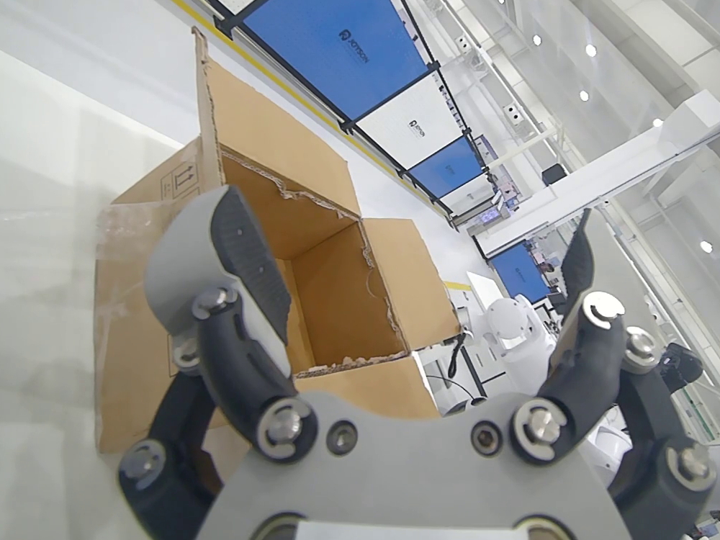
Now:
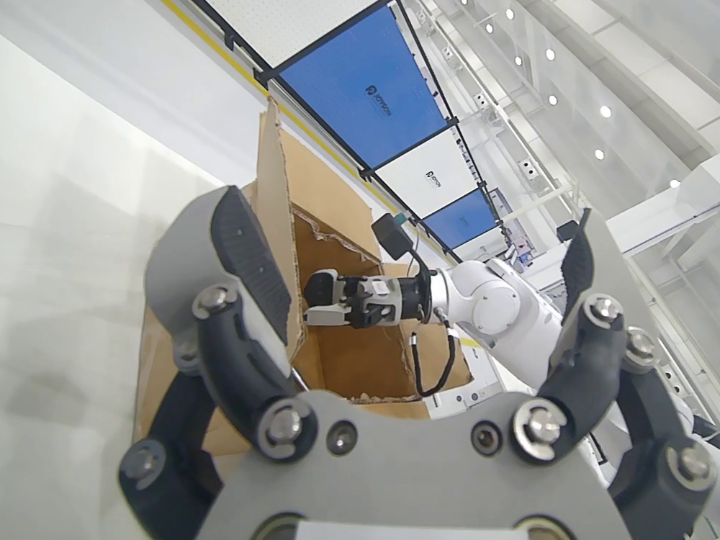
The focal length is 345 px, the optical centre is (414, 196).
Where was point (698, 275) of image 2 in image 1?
[676, 211]
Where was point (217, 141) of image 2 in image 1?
[181, 100]
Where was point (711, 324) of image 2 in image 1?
[688, 256]
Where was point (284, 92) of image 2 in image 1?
[251, 41]
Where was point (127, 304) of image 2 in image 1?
[72, 284]
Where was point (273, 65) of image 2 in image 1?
[235, 11]
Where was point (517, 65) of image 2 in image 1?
[499, 3]
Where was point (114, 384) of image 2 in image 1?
[68, 372]
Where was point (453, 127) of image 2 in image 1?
[435, 72]
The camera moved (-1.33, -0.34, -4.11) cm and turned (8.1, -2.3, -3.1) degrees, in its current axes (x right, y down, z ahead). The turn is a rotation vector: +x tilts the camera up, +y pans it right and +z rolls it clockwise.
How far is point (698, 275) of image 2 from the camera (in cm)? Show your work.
In image 1: (676, 211)
Lens distortion: too large to triangulate
Depth by eye: about 599.3 cm
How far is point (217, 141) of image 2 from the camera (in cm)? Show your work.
In image 1: (181, 100)
Lens distortion: too large to triangulate
Depth by eye: about 169.3 cm
